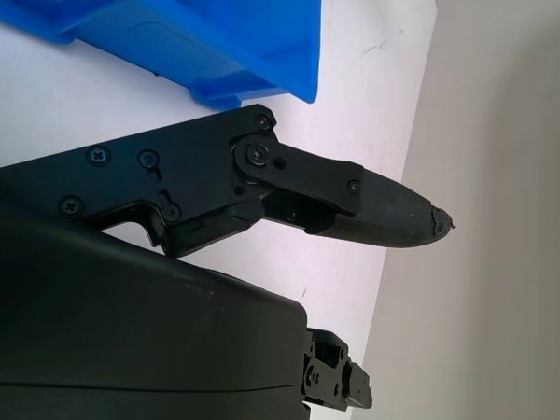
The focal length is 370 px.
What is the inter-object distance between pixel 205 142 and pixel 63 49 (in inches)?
5.62

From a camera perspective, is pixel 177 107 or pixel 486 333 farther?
pixel 486 333

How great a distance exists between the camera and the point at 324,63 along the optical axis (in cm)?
35.9

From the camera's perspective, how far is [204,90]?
0.220 metres

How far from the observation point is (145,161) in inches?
2.68

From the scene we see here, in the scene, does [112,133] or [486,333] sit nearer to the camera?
[112,133]

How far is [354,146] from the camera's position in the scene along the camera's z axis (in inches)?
16.38

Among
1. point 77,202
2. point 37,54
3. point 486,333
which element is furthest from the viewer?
point 486,333

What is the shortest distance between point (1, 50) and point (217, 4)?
0.136m

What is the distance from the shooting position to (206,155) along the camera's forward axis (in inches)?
2.93

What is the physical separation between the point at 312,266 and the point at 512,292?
0.263m

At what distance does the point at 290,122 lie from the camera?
0.317 meters

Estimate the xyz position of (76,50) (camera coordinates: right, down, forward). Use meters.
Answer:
(-0.098, -0.076, 0.175)

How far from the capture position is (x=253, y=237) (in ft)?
0.928

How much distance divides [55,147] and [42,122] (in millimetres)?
12

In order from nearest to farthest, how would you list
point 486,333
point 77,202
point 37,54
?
point 77,202, point 37,54, point 486,333

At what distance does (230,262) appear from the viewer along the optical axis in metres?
0.265

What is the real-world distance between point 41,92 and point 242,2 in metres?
0.141

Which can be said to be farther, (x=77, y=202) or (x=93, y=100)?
(x=93, y=100)

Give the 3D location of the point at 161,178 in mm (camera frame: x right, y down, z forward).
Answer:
(-22, -6, 69)

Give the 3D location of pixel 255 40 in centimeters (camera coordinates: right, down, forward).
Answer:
(-1.6, -10.7, 23.2)

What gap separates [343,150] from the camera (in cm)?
39.5

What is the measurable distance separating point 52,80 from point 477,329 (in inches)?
19.00
